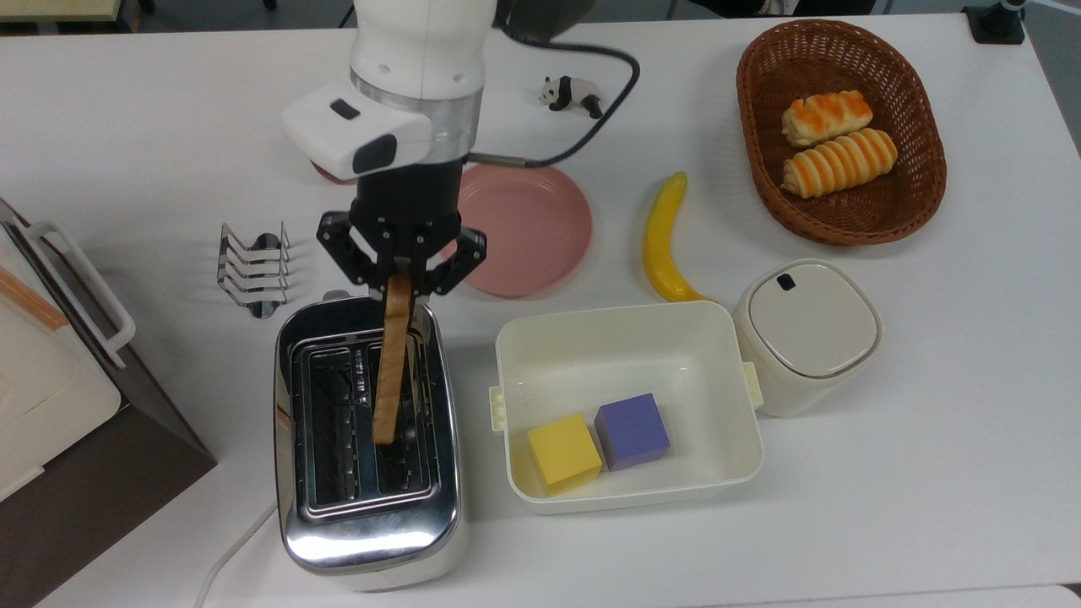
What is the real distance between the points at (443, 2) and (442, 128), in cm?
8.2
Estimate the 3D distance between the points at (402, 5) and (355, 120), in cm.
7.6
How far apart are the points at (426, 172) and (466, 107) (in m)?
0.055
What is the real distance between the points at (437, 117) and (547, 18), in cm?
12.3
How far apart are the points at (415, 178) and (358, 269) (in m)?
0.119
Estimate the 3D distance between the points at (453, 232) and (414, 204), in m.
0.055
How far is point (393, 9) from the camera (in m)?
0.427
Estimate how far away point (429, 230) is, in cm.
57.0
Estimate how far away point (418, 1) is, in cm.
42.2
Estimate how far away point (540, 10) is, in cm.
52.2
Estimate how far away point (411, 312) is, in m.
0.629
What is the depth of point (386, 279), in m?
0.602
